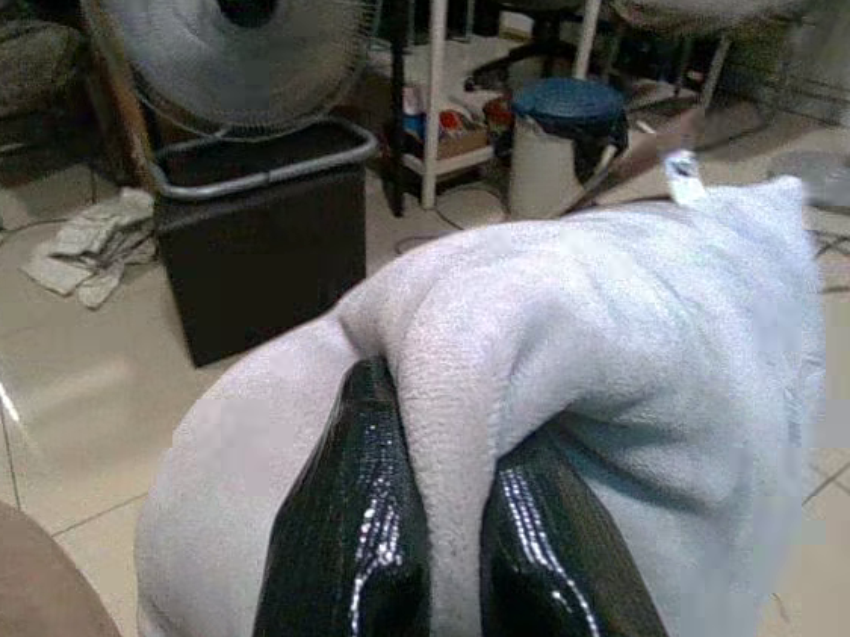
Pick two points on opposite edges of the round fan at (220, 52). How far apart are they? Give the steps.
Physical span ≈ 40.3 cm
Edge pixels: (103, 52), (366, 52)
Apparent span = 366 − 103 = 263 px
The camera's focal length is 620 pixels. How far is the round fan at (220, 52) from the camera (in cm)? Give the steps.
Depth = focal length × physical span / apparent span = 620 × 40.3 / 263 = 95.0 cm
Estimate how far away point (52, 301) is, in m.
1.247
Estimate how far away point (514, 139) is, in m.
1.407
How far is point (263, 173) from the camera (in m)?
1.000
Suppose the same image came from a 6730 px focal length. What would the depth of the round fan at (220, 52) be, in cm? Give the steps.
Depth = focal length × physical span / apparent span = 6730 × 40.3 / 263 = 1031.3 cm
